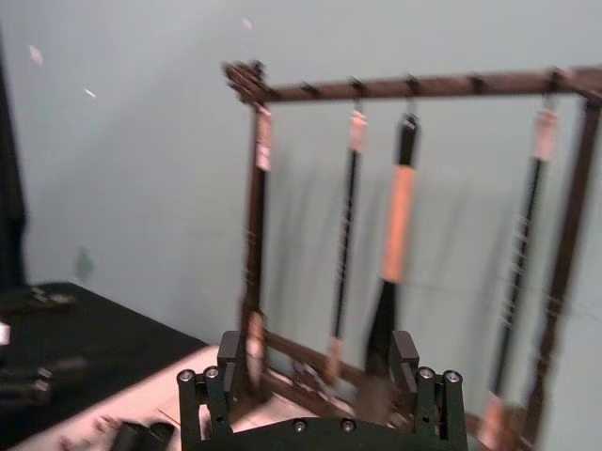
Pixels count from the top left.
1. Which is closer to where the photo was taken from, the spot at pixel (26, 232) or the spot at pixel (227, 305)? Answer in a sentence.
Pretty sure it's the spot at pixel (227, 305).
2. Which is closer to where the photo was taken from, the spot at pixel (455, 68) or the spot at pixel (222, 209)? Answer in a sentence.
Pretty sure it's the spot at pixel (455, 68).
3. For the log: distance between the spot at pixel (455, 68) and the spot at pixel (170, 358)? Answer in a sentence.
They're about 512 millimeters apart.
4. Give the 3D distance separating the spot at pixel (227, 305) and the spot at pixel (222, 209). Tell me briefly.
Roughly 150 millimeters.
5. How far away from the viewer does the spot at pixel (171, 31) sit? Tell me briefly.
Approximately 575 millimeters.
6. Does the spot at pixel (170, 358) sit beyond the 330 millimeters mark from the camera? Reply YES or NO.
YES
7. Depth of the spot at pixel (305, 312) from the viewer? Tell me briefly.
502 millimeters.
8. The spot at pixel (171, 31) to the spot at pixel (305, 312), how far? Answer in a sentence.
They're about 478 millimeters apart.
